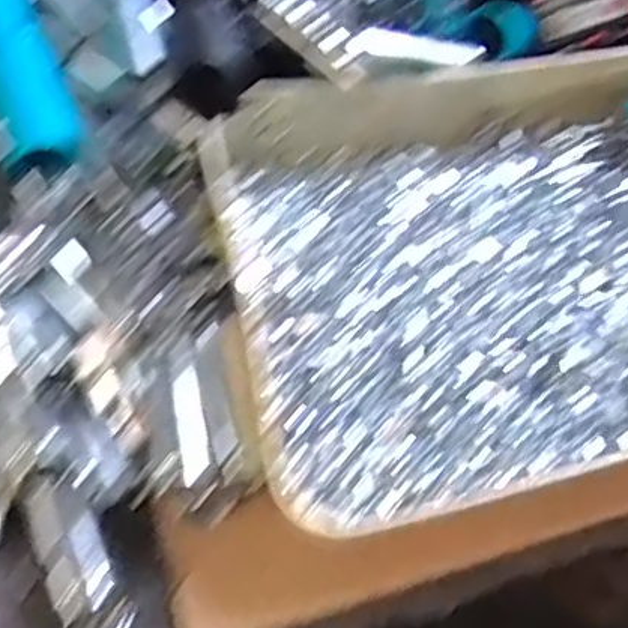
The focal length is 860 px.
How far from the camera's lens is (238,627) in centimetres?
35.3

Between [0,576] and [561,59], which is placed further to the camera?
[561,59]

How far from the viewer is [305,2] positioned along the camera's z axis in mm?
427

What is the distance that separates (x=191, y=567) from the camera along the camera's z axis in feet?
1.188

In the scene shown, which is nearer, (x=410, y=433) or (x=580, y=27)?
(x=410, y=433)

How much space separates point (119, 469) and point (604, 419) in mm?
201

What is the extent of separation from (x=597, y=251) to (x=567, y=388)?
8.8 centimetres

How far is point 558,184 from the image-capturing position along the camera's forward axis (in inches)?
18.31

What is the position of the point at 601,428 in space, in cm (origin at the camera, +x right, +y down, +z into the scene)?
(11.7, 4.6, 35.3)

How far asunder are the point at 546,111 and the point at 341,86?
129 millimetres

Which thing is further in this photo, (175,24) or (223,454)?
(175,24)

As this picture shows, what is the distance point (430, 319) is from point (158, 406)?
0.125 meters

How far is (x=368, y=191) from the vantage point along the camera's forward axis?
1.441ft

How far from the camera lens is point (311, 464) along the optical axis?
341 millimetres

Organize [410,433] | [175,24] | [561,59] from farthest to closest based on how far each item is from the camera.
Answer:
1. [561,59]
2. [175,24]
3. [410,433]

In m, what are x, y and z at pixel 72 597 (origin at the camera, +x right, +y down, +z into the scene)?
(-0.093, 0.109, 0.346)

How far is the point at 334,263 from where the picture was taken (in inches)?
15.90

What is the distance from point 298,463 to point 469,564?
8.8 centimetres

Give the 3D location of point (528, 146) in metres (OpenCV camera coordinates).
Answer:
(0.120, -0.094, 0.472)

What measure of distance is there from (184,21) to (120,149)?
6.8cm

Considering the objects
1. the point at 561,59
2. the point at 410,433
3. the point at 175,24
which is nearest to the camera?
the point at 410,433

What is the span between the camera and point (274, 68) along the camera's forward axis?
0.413m

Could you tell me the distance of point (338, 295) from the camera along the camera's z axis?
39.0 cm
